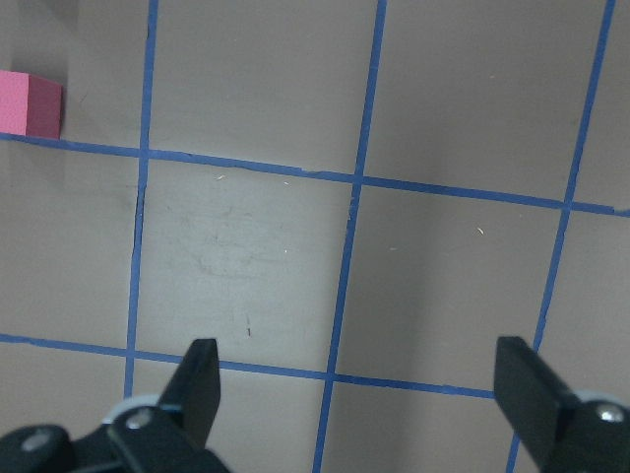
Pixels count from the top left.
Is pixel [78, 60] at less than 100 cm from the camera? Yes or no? yes
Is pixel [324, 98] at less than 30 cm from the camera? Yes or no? no
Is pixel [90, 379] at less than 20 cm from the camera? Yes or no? no
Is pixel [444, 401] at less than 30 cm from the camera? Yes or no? no
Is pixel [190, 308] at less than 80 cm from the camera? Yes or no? yes
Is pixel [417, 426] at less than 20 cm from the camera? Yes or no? no
